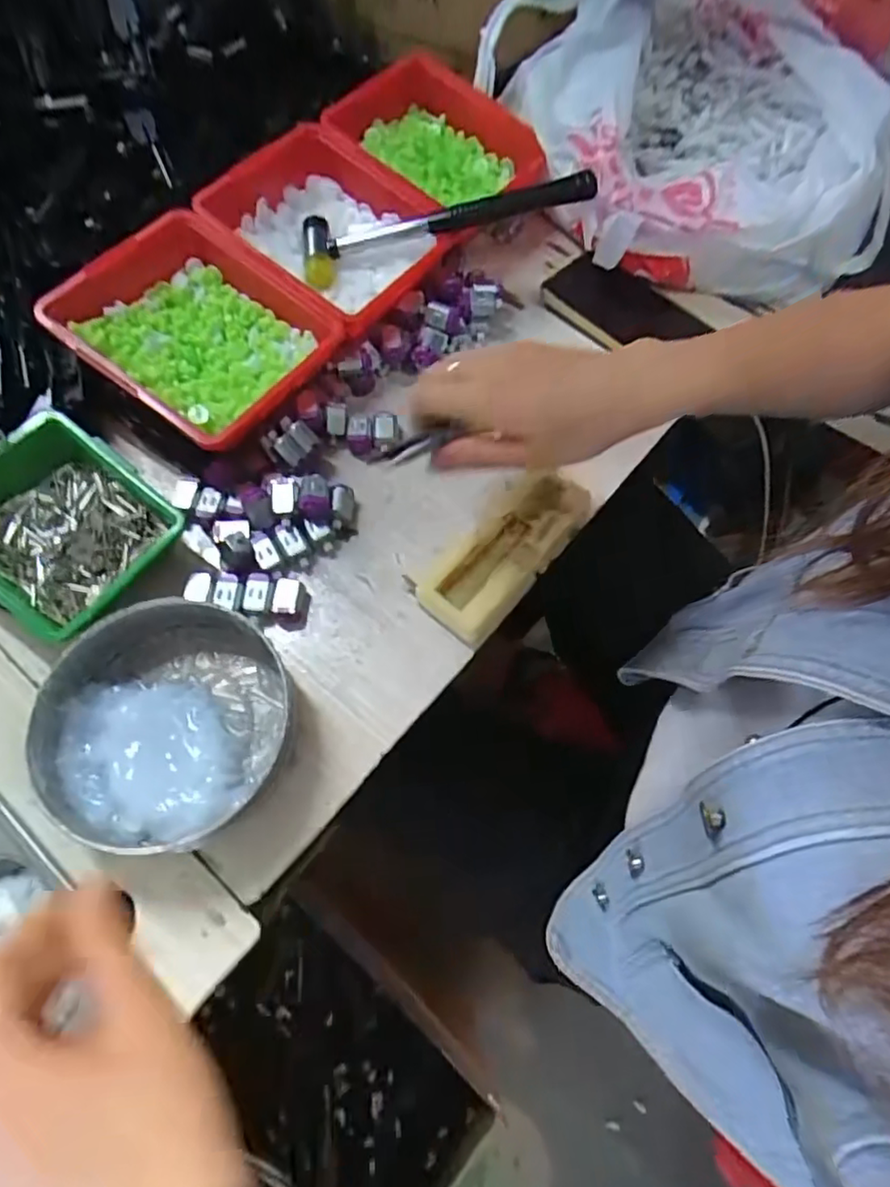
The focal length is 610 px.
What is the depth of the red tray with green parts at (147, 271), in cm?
44.7
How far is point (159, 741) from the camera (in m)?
0.341
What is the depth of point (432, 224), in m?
0.479
